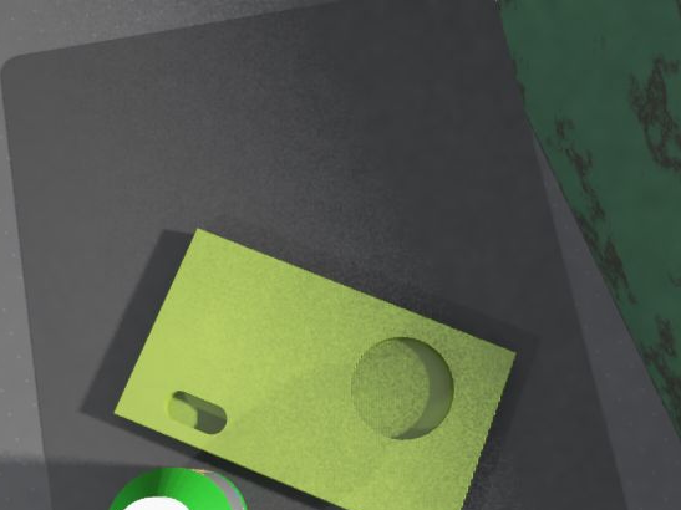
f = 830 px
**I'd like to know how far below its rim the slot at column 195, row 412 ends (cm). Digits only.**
1.0

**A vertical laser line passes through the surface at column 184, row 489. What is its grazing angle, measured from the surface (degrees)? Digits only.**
32

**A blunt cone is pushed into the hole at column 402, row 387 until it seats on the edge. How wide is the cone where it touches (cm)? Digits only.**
5.2

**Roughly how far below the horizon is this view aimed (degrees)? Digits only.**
75

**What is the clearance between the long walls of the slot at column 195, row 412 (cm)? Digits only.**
1.5

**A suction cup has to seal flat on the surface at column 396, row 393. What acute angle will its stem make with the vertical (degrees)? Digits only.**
0

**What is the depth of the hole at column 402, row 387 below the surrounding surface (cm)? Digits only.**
0.8

